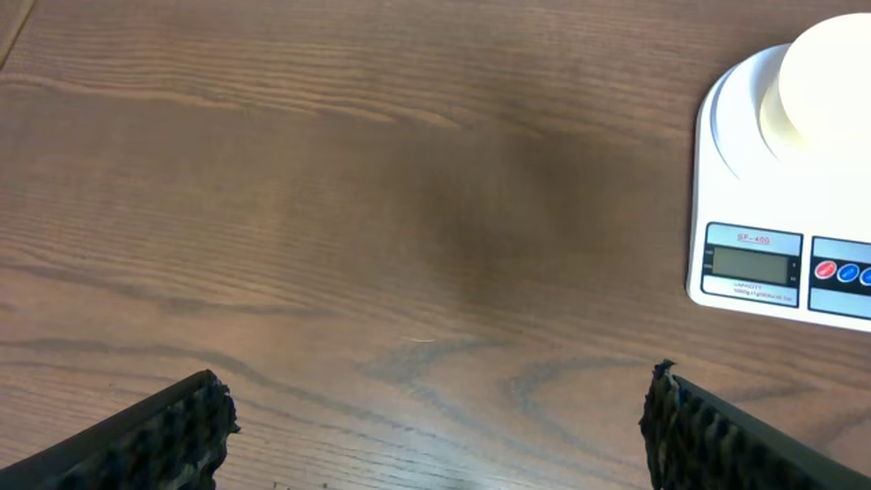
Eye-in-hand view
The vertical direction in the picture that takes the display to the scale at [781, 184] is up.
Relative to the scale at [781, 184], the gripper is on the left.
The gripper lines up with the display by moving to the right.
